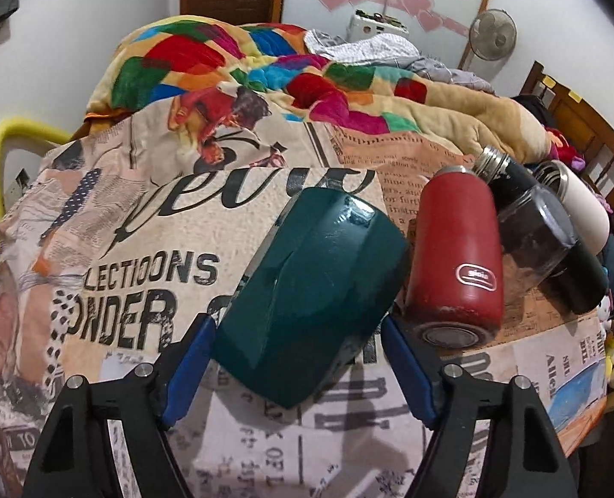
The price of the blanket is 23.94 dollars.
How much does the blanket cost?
The blanket costs 23.94 dollars.
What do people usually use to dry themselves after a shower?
A towel.
What's the distance to the dark green faceted ceramic cup located at (x=311, y=290) from the camera position? In inches, please.
The z-distance from the camera to the dark green faceted ceramic cup located at (x=311, y=290) is 3.8 inches.
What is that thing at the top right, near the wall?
It is a fan with a round grille.
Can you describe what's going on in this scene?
A gripper with black and blue fingers is reaching toward a shiny dark green object on a bed-like surface covered in newsprint-patterned fabric. A red bottle and some other containers lie to the right, and a colourful patchwork-style blanket is bunched up behind them.
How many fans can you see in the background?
Just one fan.
